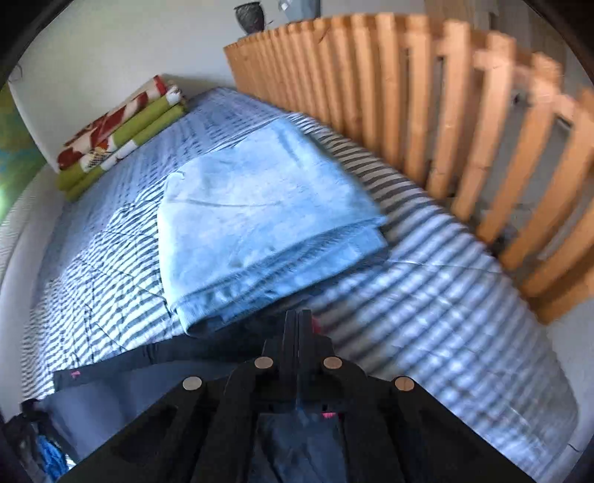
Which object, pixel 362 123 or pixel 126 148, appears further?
pixel 126 148

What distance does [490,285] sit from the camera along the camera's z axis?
8.06 inches

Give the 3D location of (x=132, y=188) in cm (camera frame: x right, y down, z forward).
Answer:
(-56.8, -23.4, 62.4)

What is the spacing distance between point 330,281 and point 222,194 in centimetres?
17.8

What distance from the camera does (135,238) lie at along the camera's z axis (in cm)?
42.8

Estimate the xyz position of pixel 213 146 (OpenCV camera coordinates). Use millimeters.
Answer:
(-246, -326, 597)

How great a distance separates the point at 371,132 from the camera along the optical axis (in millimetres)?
362

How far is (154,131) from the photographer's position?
0.945 m

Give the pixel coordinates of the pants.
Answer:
[156, 357]

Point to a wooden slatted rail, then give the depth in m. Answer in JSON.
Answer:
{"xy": [464, 130], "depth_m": 0.196}

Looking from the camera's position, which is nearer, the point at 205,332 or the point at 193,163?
the point at 205,332

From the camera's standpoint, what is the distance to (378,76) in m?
0.258

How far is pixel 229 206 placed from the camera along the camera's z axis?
0.266 meters

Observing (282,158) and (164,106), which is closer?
(282,158)

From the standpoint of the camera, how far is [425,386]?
0.175 meters

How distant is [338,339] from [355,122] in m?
0.393

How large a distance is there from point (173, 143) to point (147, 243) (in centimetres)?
57.3

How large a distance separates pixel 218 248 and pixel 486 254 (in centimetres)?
33.5

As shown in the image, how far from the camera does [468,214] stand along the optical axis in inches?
10.47
